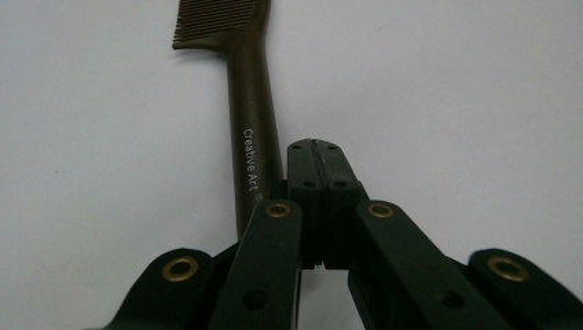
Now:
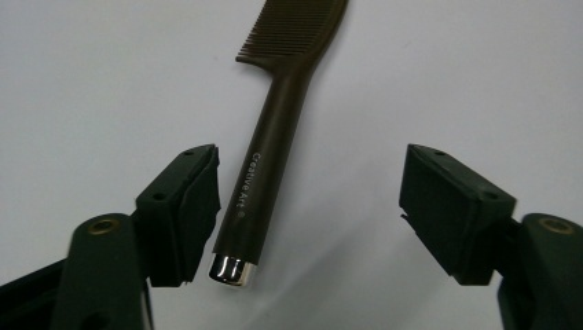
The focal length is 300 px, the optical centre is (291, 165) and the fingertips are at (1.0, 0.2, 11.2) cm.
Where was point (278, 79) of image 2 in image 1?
[234, 51]
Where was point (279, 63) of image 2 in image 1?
[226, 38]
